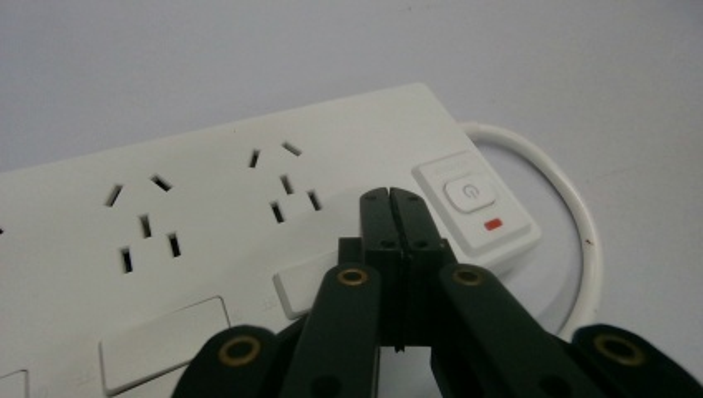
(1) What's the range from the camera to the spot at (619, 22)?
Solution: around 26.8 centimeters
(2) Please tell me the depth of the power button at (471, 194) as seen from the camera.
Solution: around 12.5 centimeters
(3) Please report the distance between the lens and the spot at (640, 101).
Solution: around 21.3 centimeters
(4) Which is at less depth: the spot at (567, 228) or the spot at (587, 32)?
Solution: the spot at (567, 228)
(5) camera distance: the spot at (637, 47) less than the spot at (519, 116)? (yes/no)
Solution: no
